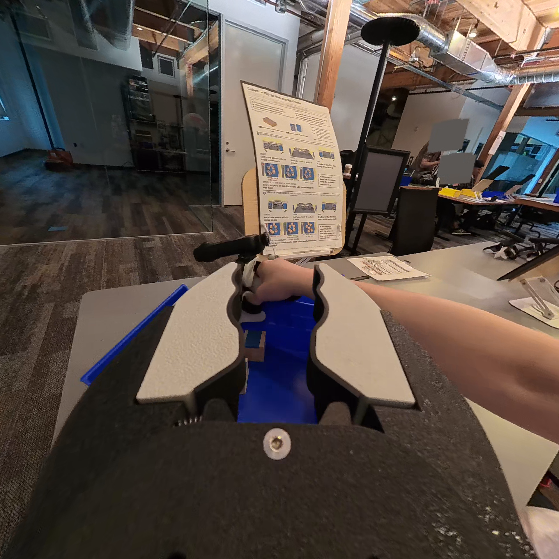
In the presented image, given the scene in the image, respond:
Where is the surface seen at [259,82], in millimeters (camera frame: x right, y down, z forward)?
(-310, -3023, 3595)

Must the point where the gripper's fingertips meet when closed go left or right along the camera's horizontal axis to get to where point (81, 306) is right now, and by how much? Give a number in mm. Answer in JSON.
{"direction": "left", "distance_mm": 474}

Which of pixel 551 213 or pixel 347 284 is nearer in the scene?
pixel 347 284

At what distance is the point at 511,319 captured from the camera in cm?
85.0

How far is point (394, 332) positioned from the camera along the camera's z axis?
83mm

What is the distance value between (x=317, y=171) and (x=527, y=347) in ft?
1.927

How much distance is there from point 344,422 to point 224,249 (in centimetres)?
35.1

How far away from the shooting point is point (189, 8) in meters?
3.047

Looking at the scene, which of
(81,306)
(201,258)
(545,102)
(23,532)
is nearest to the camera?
(23,532)

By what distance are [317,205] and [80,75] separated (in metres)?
6.079

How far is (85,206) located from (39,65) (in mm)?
2962

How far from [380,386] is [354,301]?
39mm

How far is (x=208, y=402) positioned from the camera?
60 millimetres

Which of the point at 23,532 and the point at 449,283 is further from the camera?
the point at 449,283

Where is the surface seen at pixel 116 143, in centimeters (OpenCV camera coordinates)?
(-334.8, -278.2, 480.4)

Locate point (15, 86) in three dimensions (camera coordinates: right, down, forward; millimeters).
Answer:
(-4823, -3515, 4281)

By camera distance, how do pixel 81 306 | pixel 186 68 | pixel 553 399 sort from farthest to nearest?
pixel 186 68, pixel 81 306, pixel 553 399

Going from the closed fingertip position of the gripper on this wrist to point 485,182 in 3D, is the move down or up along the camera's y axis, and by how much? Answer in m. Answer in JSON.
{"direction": "up", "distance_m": 1.608}

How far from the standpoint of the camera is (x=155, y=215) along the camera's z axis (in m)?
3.368

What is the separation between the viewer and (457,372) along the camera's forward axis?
25.8cm

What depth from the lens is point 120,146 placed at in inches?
190.99

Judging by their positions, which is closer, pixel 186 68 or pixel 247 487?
pixel 247 487

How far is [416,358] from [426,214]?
1836mm

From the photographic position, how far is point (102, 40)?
4.076 metres

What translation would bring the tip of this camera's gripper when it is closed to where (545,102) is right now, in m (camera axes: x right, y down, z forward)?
(5.125, -3.409, 4.379)

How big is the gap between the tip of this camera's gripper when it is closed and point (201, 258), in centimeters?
28.6

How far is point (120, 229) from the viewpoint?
109.68 inches
